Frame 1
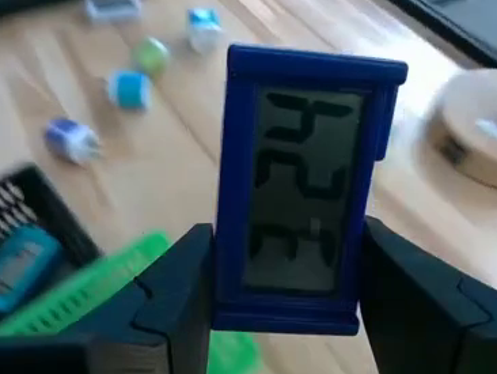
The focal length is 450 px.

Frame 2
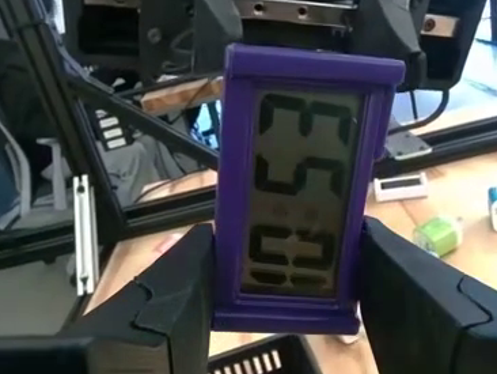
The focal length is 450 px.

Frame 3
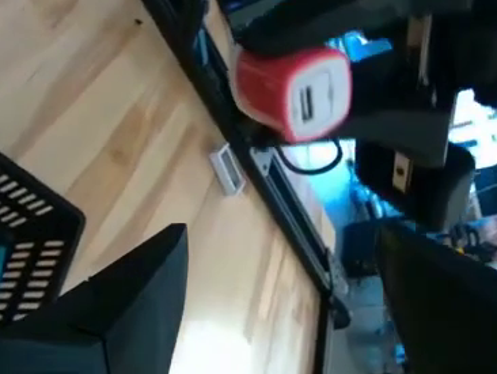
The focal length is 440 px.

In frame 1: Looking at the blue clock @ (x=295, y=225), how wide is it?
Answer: It's about 3.1 centimeters across.
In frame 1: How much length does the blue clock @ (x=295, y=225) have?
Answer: close to 6.0 centimeters
